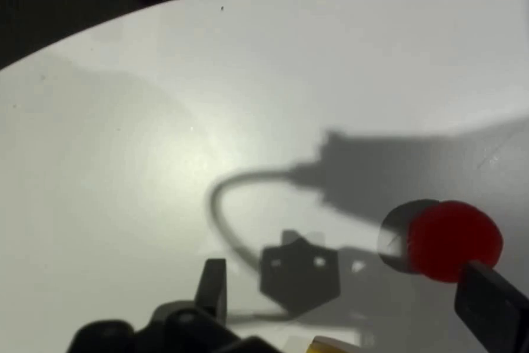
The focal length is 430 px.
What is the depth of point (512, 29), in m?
0.239
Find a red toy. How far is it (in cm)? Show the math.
Position in the image: (455, 238)
Endpoints: (409, 258), (493, 222)
Size in the image = √((493 − 409)² + (258 − 222)²) = 91 px
Actual size ≈ 4.4 cm
Depth = focal length × actual size / size in the image = 430 × 4.4 / 91 = 20.8 cm
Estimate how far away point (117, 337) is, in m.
0.104
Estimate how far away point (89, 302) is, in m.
0.274
